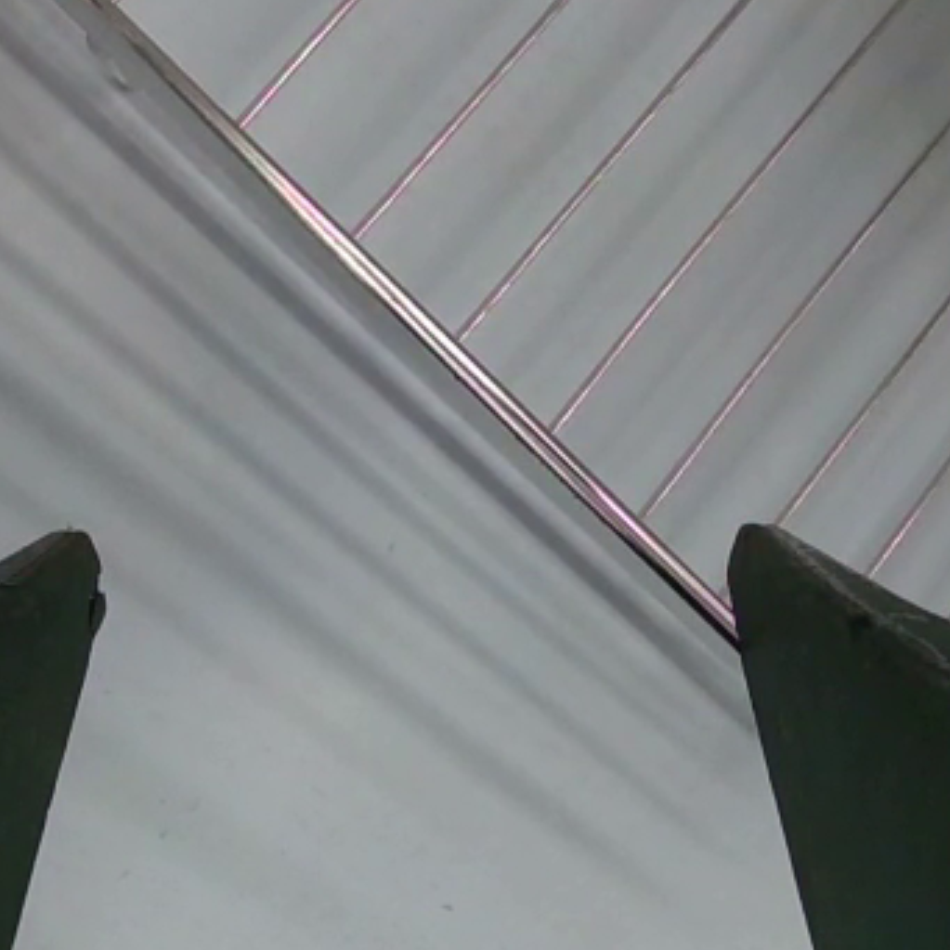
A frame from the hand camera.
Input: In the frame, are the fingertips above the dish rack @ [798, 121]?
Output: No.
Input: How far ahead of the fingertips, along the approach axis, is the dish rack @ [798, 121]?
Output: 14.2 centimetres.
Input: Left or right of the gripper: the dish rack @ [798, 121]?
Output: Right.
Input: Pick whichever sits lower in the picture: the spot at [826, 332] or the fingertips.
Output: The fingertips.
